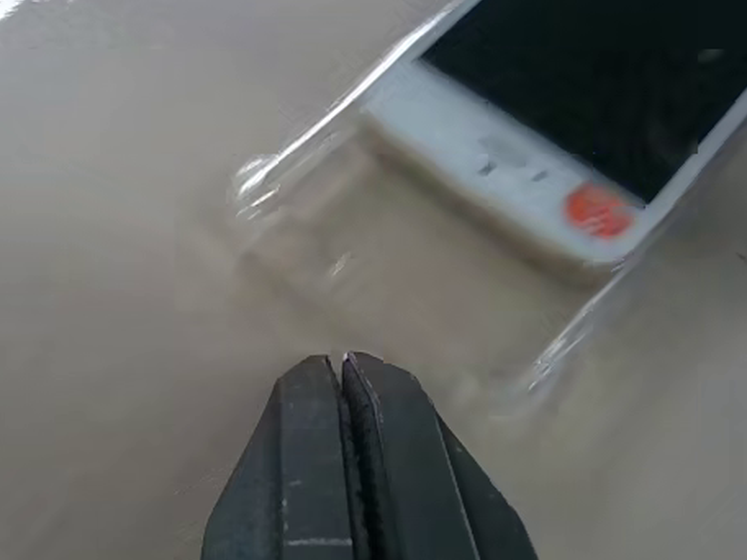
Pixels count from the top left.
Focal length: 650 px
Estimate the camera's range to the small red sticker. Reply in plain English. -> Along the camera's viewing axis, the small red sticker is 10.6 cm out.
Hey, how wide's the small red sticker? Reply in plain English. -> The true width of the small red sticker is 1.0 cm.
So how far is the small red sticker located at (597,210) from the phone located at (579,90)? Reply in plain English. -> A straight line from the small red sticker located at (597,210) to the phone located at (579,90) would be 2.5 cm long.
